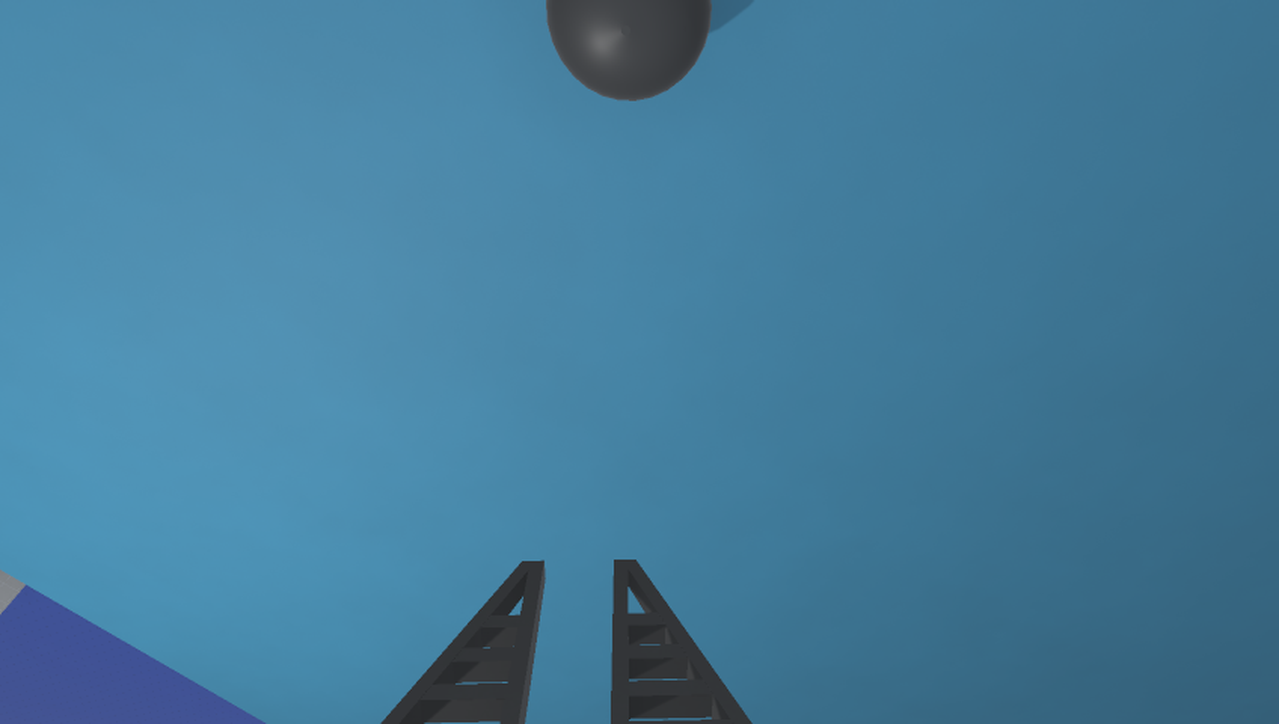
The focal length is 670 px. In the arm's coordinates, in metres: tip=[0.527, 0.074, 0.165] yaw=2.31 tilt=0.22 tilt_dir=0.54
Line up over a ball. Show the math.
Ball: pixel (629, 42)
Spot straight below the gripper: (618, 211)
Offset right in the picture ≈ 0.006 m
Offset up in the picture ≈ 0.074 m
Picture right, in the arm's axes = (cos(yaw), sin(yaw)) = (cos(2.31), sin(2.31)) = (-0.674, 0.739)
Picture up, in the arm's axes = (-sin(yaw), cos(yaw)) = (-0.739, -0.674)
Move = offset right × picture right + offset up × picture up = 0.006 × (-0.674, 0.739) + 0.074 × (-0.739, -0.674) = (-0.059, -0.045) m
Target = tip + move = (0.527, 0.074) + (-0.059, -0.045) = (0.468, 0.029) m
Length of the move = √((-0.059)² + (-0.045)²) = 0.074 m
Lined up to begin with (within 0.02 m)? 0.074 ≥ 0.02, so no
